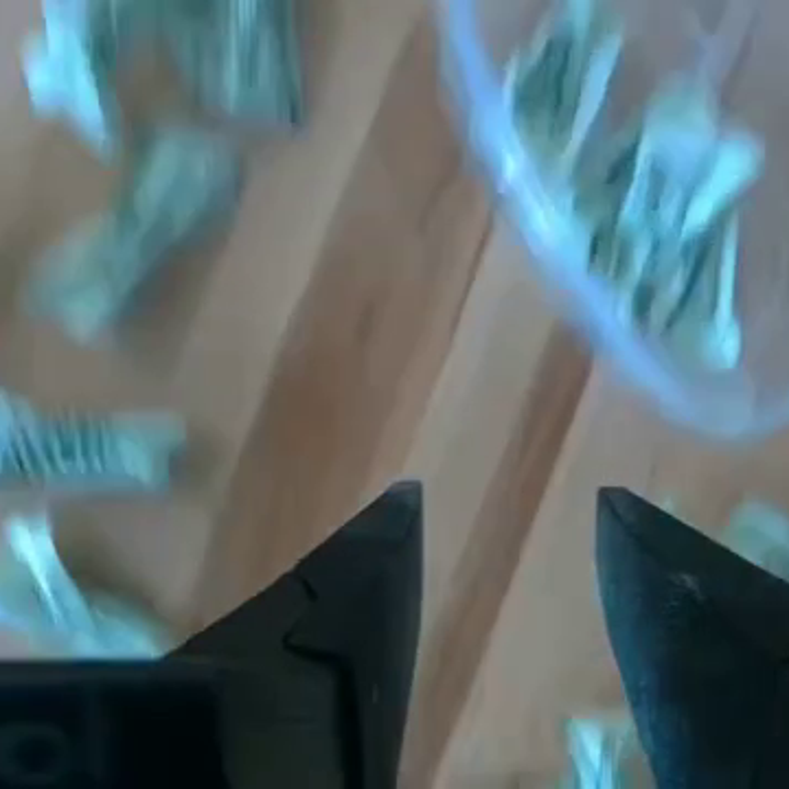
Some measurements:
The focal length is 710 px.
### Should the operator aim the camera further right or left to frame the pale green packet near x=18, y=590 in the middle?
left

### To turn away from the pale green packet near x=18, y=590, should the wrist camera pan left or right?
right

